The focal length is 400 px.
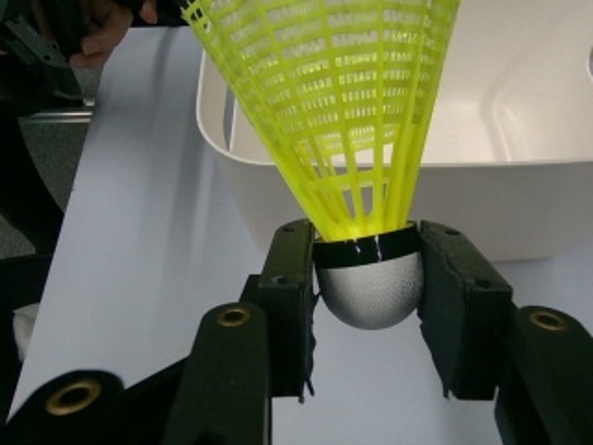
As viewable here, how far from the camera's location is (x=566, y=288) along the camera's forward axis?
0.952 ft

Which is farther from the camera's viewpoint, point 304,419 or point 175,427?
point 304,419

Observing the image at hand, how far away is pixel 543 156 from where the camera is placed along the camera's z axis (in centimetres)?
32.2

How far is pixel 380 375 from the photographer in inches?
10.70

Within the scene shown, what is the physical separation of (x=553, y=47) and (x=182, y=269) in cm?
34.1

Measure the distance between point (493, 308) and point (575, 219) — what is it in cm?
21.0

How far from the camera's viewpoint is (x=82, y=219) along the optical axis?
34.4 cm

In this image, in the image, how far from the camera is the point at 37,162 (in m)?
1.201

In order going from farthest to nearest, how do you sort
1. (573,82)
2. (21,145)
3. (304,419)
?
(21,145)
(573,82)
(304,419)

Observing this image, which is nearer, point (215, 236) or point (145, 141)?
point (215, 236)

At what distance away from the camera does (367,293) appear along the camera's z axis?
0.286ft

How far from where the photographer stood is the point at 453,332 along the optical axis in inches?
2.95

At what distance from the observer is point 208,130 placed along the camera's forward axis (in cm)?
19.3

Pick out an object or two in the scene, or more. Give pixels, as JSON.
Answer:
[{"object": "yellow shuttlecock", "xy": [341, 139]}]

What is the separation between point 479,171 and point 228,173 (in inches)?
4.58

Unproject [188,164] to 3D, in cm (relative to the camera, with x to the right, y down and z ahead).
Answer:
(-9.5, -5.2, 36.4)

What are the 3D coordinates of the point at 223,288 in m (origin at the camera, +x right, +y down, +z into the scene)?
(-0.055, 0.050, 0.309)

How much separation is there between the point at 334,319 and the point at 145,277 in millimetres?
148
